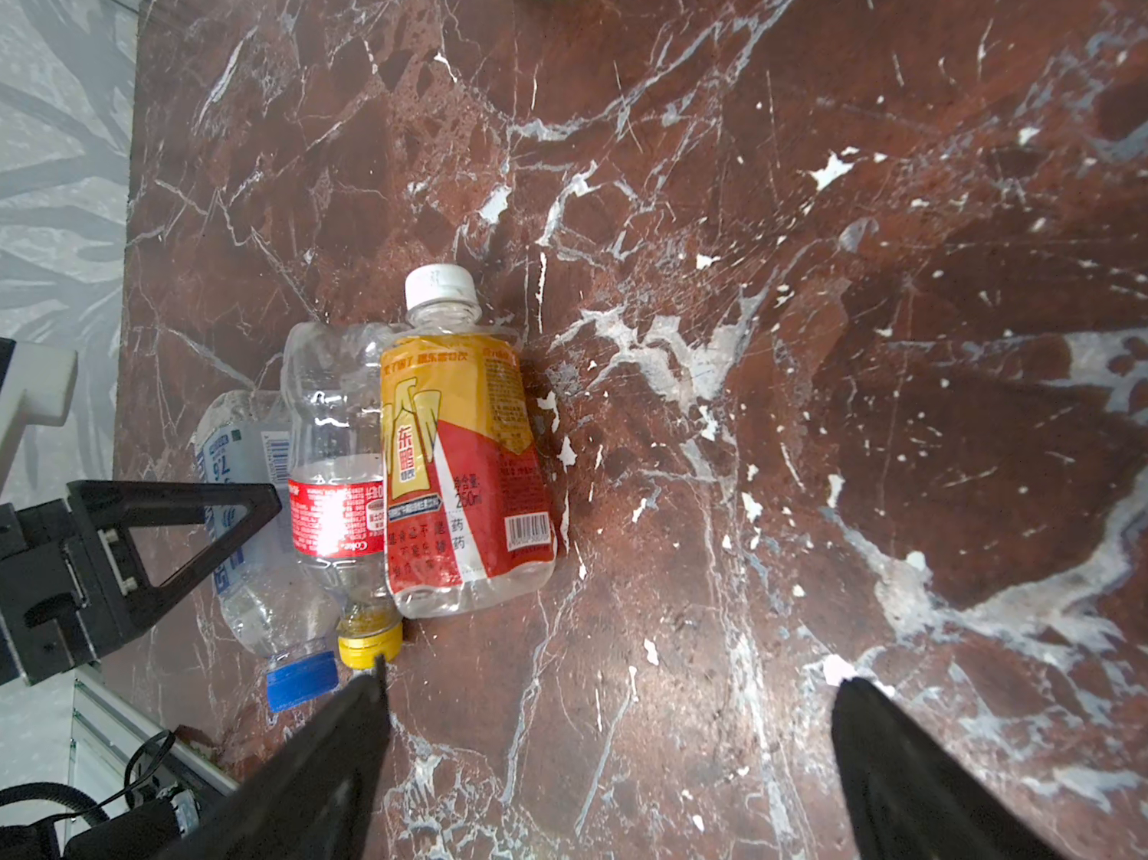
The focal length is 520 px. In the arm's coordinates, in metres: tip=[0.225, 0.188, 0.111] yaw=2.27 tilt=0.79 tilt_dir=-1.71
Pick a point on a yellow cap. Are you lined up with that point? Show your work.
Yellow cap: at (385, 644)
Going straight down, the gripper lands at: (766, 582)
Offset right in the picture ~ -0.187 m
Offset up in the picture ~ -0.047 m
Picture right, in the arm's axes = (cos(yaw), sin(yaw)) = (cos(2.27), sin(2.27)) = (-0.644, 0.765)
Picture up, in the arm's axes = (-sin(yaw), cos(yaw)) = (-0.765, -0.644)
Move = offset right * picture right + offset up * picture up = -0.187 * (-0.644, 0.765) + (-0.047) * (-0.765, -0.644) = (0.156, -0.113) m
Goal = tip + move = (0.225, 0.188) + (0.156, -0.113) = (0.381, 0.075) m
Distance to move = sqrt(0.156**2 + (-0.113)**2) = 0.193 m
Lined up (within 0.02 m)? 0.193 >= 0.02, so no
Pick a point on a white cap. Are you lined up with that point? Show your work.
White cap: at (441, 280)
Going straight down, the gripper lands at: (766, 582)
Offset right in the picture ~ -0.123 m
Offset up in the picture ~ 0.111 m
Picture right, in the arm's axes = (cos(yaw), sin(yaw)) = (cos(2.27), sin(2.27)) = (-0.644, 0.765)
Picture up, in the arm's axes = (-sin(yaw), cos(yaw)) = (-0.765, -0.644)
Move = offset right * picture right + offset up * picture up = -0.123 * (-0.644, 0.765) + 0.111 * (-0.765, -0.644) = (-0.006, -0.166) m
Goal = tip + move = (0.225, 0.188) + (-0.006, -0.166) = (0.219, 0.022) m
Distance to move = sqrt((-0.006)**2 + (-0.166)**2) = 0.166 m
Lined up (within 0.02 m)? 0.166 >= 0.02, so no
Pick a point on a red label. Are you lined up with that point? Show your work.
Red label: at (339, 517)
Going straight down, the gripper lands at: (766, 582)
Offset right in the picture ~ -0.172 m
Offset up in the picture ~ 0.016 m
Picture right, in the arm's axes = (cos(yaw), sin(yaw)) = (cos(2.27), sin(2.27)) = (-0.644, 0.765)
Picture up, in the arm's axes = (-sin(yaw), cos(yaw)) = (-0.765, -0.644)
Move = offset right * picture right + offset up * picture up = -0.172 * (-0.644, 0.765) + 0.016 * (-0.765, -0.644) = (0.099, -0.142) m
Goal = tip + move = (0.225, 0.188) + (0.099, -0.142) = (0.324, 0.046) m
Distance to move = sqrt(0.099**2 + (-0.142)**2) = 0.173 m
Lined up (within 0.02 m)? 0.173 >= 0.02, so no
